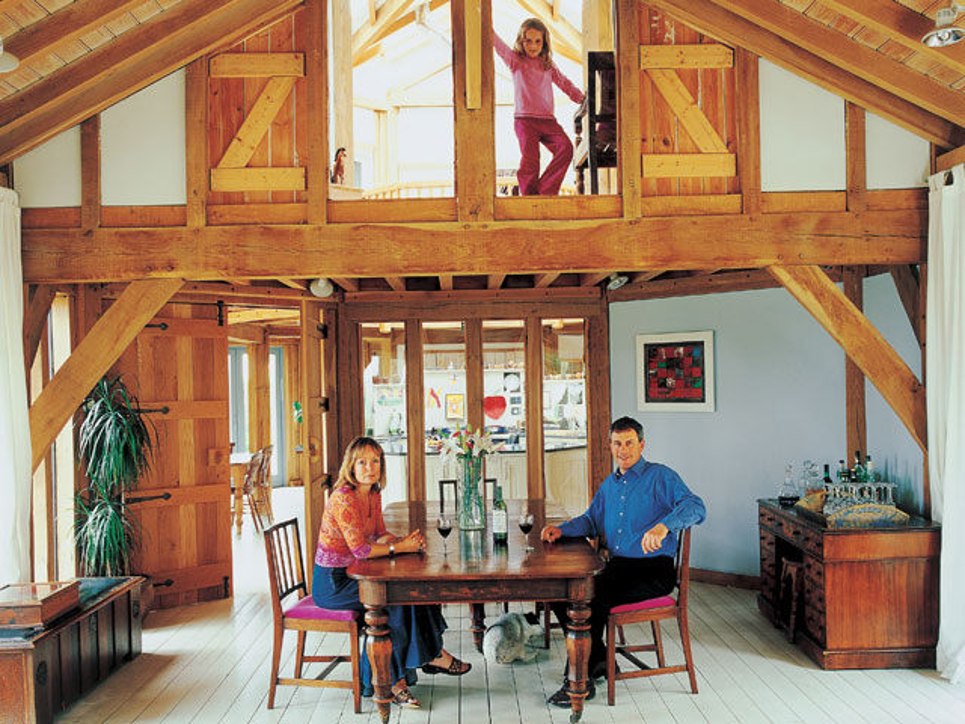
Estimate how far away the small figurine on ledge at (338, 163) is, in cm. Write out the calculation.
Edge pixels: (340, 147), (336, 184)
True size: about 33.3 cm
Apparent size = sqrt((340 - 336)^2 + (184 - 147)^2) = 37 px
Focal length: about 830 px
Distance from the camera = focal length * true size / apparent size = 830 * 33.3 / 37 = 747.0 cm
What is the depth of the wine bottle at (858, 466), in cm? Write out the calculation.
Edge pixels: (856, 450), (860, 482)
True size: about 20.9 cm
Apparent size = sqrt((860 - 856)^2 + (482 - 450)^2) = 32 px
Distance from the camera = focal length * true size / apparent size = 830 * 20.9 / 32 = 542.1 cm
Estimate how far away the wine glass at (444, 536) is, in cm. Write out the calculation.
Edge pixels: (444, 514), (444, 555)
True size: about 21.0 cm
Apparent size = 555 - 514 = 41 px
Distance from the camera = focal length * true size / apparent size = 830 * 21.0 / 41 = 425.1 cm
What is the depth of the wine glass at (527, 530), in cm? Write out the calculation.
Edge pixels: (528, 512), (526, 549)
True size: about 19.4 cm
Apparent size = sqrt((528 - 526)^2 + (549 - 512)^2) = 37 px
Distance from the camera = focal length * true size / apparent size = 830 * 19.4 / 37 = 435.2 cm
